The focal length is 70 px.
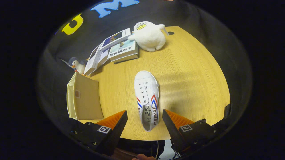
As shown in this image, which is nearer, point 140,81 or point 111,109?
point 140,81

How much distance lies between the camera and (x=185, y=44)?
306 millimetres

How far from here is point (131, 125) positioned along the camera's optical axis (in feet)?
0.88

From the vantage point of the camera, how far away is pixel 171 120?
0.323ft

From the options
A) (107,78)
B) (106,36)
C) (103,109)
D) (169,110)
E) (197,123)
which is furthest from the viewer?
(106,36)

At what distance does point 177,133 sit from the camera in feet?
0.20

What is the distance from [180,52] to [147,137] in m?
0.48

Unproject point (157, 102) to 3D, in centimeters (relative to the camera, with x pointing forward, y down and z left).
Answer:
(23.6, 7.8, -4.2)

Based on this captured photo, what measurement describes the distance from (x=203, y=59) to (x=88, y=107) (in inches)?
24.35

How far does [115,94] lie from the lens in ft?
1.12

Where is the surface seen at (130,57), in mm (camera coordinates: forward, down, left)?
(357, -155, 77)

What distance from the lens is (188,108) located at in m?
0.22

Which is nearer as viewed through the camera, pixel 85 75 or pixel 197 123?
pixel 197 123

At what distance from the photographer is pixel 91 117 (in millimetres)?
243

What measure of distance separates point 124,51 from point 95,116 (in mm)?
409

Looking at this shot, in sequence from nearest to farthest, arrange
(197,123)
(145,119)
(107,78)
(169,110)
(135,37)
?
(197,123) < (145,119) < (169,110) < (135,37) < (107,78)

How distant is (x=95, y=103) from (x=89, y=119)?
0.11 m

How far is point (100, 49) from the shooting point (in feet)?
1.23

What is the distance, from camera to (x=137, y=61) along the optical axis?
14.29 inches

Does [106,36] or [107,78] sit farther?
[106,36]

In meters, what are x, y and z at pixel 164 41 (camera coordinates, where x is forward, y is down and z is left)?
(0.286, -0.224, -0.093)

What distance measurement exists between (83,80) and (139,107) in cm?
33.8

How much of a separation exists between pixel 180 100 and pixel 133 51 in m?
0.32
